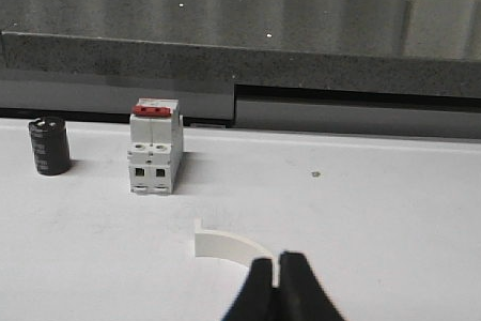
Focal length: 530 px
the cylinder near (47, 132) long side:
5.3 cm.
the breaker near (156, 126) distance from lens:
45.0 cm.
the cylinder near (47, 132) to the breaker near (156, 126) straight line:
9.8 cm.
